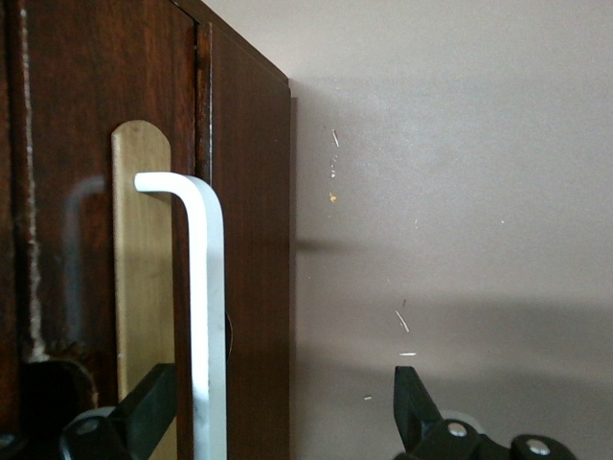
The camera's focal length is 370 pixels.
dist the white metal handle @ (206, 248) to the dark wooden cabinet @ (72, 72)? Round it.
7 centimeters

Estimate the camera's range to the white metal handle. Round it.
13 centimeters

